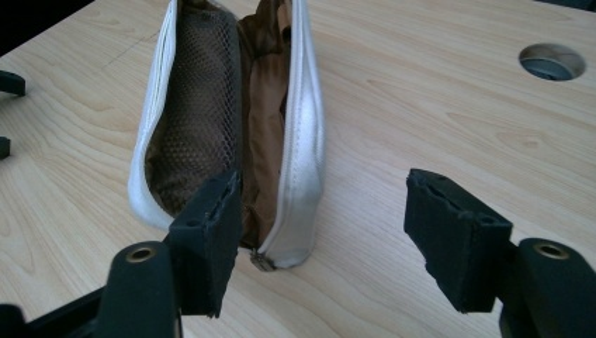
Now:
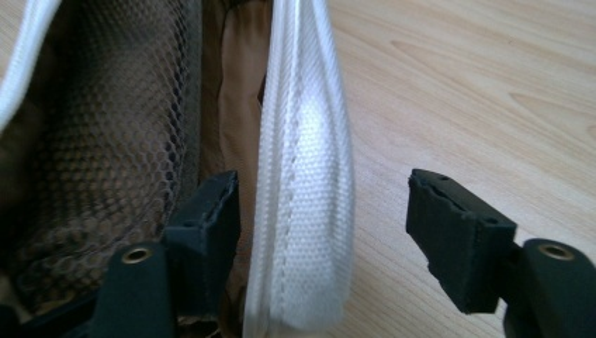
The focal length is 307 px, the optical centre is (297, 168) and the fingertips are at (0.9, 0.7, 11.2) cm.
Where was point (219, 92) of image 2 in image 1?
[248, 113]
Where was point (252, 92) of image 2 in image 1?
[270, 115]
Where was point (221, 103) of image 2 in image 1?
[249, 121]
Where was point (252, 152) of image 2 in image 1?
[271, 152]
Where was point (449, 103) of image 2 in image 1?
[406, 120]
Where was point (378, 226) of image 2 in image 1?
[357, 198]
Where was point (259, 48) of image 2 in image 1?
[274, 86]
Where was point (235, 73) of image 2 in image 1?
[258, 103]
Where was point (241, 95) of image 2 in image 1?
[262, 116]
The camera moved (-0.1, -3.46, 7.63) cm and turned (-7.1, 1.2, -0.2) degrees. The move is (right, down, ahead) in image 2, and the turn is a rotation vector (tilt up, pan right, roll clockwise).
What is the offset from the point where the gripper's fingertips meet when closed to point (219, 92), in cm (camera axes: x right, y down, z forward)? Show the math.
Same point in image 1: (248, 113)
Lens distortion: small
Without the rotation = (248, 113) rotated by (7.1, -1.2, 0.2) degrees = (240, 72)
Shift in x = 240 - 219 = 21 px
Pixels from centre = 240 - 297 = -57 px
Depth = (focal length * move right - pixels from centre * move ahead) / shift = (307 * (-0.1) - (-57) * 7.63) / 21 = (-30.7 - (-434.91)) / 21 = 404.21 / 21 = 19.2 cm
Right of the camera = (x - centre x) * depth / focal length = (219 - 297) * 19.2 / 307 = -4.9 cm
Down from the camera = (y - centre y) * depth / focal length = (92 - 168) * 19.2 / 307 = -4.8 cm
Offset = (right, down, depth) - fingertips = (-4.9, -4.8, 19.2) - (0.9, 0.7, 11.2) = (-5.8, -5.5, 8.0) cm
Is that point where the fingertips would close? no
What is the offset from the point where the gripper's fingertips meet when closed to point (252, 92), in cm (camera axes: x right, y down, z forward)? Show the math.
Same point in image 1: (270, 115)
Lens distortion: small
Without the rotation = (270, 115) rotated by (7.1, -1.2, 0.2) degrees = (263, 74)
Shift in y = 74 - 92 = -18 px
Pixels from centre = 74 - 168 = -94 px
Depth = (focal length * move down - pixels from centre * move ahead) / shift = (307 * (-3.46) - (-94) * 7.63) / (-18) = (-1062.22 - (-717.22)) / (-18) = -345 / (-18) = 19.2 cm
Right of the camera = (x - centre x) * depth / focal length = (252 - 297) * 19.2 / 307 = -2.8 cm
Down from the camera = (y - centre y) * depth / focal length = (92 - 168) * 19.2 / 307 = -4.8 cm
Offset = (right, down, depth) - fingertips = (-2.8, -4.8, 19.2) - (0.9, 0.7, 11.2) = (-3.7, -5.5, 8.0) cm
Is that point where the fingertips would close? no
